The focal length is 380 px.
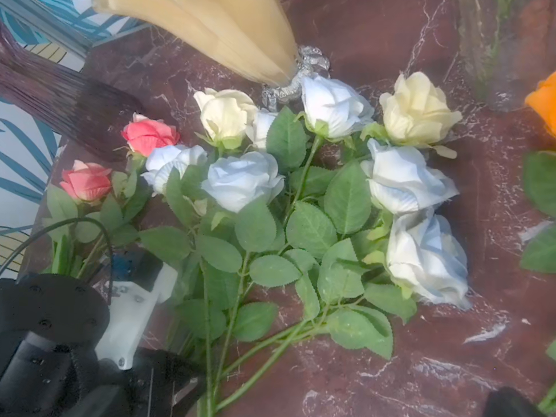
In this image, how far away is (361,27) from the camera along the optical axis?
438mm

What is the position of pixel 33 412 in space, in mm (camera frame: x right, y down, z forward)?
(-142, 110, 241)

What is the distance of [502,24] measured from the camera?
0.240m

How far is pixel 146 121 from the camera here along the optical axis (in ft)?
1.739

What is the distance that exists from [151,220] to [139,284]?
195 mm

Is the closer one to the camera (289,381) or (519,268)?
(519,268)

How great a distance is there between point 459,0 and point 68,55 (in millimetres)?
809

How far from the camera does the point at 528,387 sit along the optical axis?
0.902ft

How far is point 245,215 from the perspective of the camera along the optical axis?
0.374 metres

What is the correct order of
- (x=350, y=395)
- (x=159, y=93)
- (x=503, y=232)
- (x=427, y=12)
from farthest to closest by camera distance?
(x=159, y=93)
(x=427, y=12)
(x=350, y=395)
(x=503, y=232)

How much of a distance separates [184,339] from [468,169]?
341 millimetres

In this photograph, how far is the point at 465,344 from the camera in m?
0.302

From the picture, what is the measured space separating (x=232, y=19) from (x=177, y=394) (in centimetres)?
31.7

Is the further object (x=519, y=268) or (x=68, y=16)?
(x=68, y=16)

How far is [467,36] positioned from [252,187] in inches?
8.33

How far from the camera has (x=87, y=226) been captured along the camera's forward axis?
59.4cm

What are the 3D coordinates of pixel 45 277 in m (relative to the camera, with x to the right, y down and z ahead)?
(-0.147, 0.040, 0.257)

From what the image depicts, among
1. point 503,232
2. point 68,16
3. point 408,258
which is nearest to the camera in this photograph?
point 408,258

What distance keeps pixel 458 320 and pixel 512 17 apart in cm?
21.4

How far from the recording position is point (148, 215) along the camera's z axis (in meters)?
0.550

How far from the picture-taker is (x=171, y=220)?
1.703 feet

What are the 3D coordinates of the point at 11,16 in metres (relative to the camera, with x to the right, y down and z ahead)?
(-0.491, -0.333, 0.725)

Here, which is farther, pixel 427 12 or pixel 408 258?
pixel 427 12
